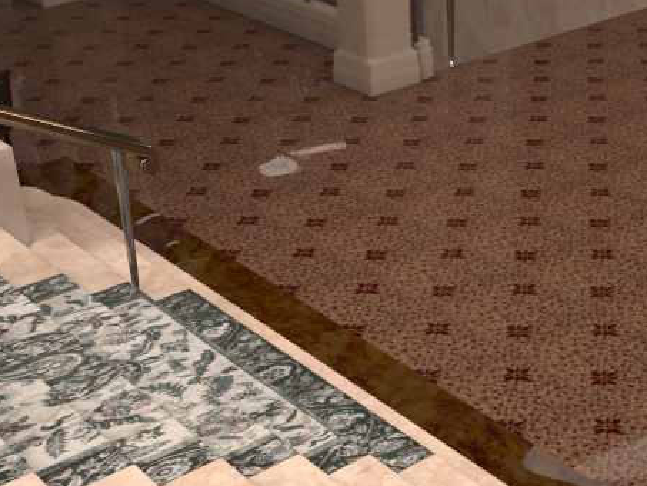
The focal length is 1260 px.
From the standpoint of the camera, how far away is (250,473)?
13.9ft

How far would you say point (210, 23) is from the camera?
34.6ft

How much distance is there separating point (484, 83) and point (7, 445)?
575 centimetres

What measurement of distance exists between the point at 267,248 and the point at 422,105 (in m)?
2.27

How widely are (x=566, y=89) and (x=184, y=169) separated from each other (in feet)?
9.06

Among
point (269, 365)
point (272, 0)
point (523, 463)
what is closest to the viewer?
point (523, 463)

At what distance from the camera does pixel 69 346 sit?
15.8 ft

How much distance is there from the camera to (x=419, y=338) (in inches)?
230

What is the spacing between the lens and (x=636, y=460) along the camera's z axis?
4873 millimetres

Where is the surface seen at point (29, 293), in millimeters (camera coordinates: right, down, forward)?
(-1245, 220, 5509)

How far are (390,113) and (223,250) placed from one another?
2.16 metres

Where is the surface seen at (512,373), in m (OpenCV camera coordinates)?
(0.83, 0.58, 5.51)

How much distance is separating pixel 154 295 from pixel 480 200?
2.07 metres

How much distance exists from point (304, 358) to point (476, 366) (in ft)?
2.56

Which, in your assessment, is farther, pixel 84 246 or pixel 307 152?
pixel 307 152

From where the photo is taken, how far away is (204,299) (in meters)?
5.99

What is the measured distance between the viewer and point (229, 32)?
33.8ft

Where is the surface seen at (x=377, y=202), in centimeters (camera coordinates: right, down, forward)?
(31, -23, 722)

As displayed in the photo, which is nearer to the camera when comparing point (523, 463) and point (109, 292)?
point (523, 463)

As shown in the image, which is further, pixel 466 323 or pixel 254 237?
pixel 254 237

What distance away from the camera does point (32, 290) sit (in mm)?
5531

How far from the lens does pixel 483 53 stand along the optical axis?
1477 centimetres

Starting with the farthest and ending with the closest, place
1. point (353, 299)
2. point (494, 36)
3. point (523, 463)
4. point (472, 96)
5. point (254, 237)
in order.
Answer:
point (494, 36) → point (472, 96) → point (254, 237) → point (353, 299) → point (523, 463)
